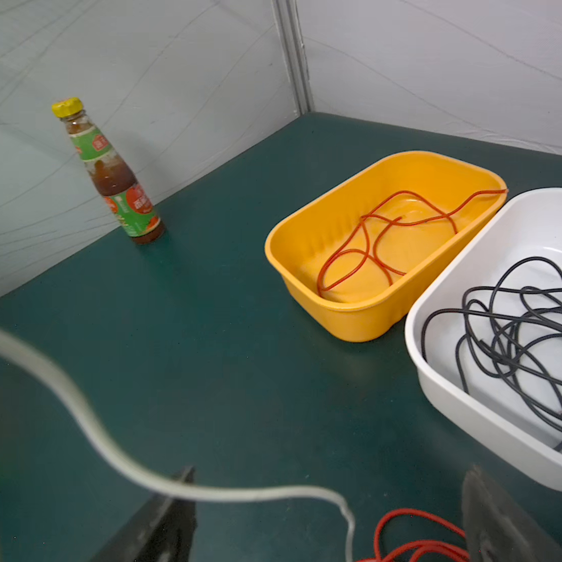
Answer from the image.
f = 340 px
Query: For the longest reach from an image edge to the sauce bottle at (113,178), should the arm enter from the left or right edge?
Options: right | left
Result: right
Query: If the robot turns its camera a little to the right, does the sauce bottle at (113,178) move toward the middle of the view?
Options: yes | no
Result: no
